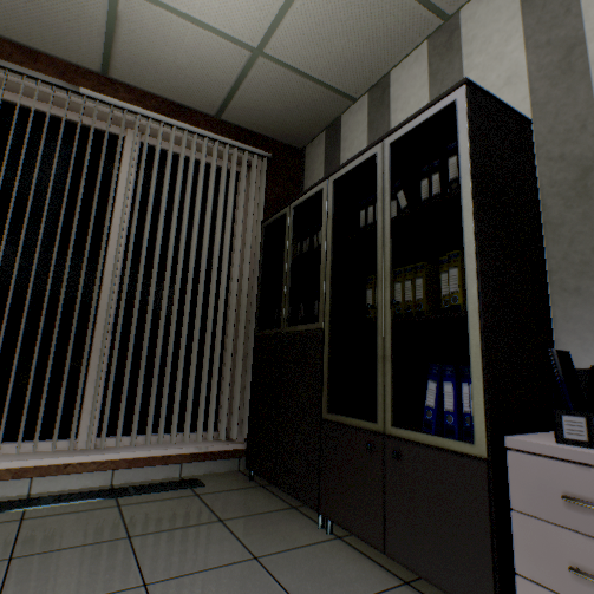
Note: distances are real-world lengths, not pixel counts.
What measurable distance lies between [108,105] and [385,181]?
100 inches

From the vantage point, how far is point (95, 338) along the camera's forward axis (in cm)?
309

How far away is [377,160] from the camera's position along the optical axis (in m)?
2.14

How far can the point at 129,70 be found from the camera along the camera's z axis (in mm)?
3153

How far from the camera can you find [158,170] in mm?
3583

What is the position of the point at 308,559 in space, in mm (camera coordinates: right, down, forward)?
(60, 1268, 1889)

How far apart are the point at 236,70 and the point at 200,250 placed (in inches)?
63.7

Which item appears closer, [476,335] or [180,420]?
[476,335]

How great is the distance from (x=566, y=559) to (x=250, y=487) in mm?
2241

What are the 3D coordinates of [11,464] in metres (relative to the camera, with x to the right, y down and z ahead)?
(-1.86, 1.09, 2.57)

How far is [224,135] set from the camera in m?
3.77

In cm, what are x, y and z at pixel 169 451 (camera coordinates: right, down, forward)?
(-100, 121, 306)

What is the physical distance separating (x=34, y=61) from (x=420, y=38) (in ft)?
9.91

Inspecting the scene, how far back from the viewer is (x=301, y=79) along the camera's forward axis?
314cm

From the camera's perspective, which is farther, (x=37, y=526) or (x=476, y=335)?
(x=37, y=526)

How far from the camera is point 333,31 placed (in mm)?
2656

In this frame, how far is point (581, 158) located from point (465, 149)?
0.60m

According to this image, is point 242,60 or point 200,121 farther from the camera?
point 200,121

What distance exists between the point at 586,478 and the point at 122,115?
3.84 metres

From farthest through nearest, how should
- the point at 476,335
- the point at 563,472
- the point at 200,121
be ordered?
the point at 200,121 → the point at 476,335 → the point at 563,472

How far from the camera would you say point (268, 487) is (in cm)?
296

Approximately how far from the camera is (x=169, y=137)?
11.6 feet

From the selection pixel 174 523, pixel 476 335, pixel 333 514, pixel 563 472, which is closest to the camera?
pixel 563 472
